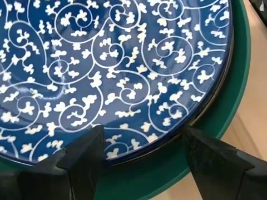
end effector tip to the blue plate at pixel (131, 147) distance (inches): 0.6
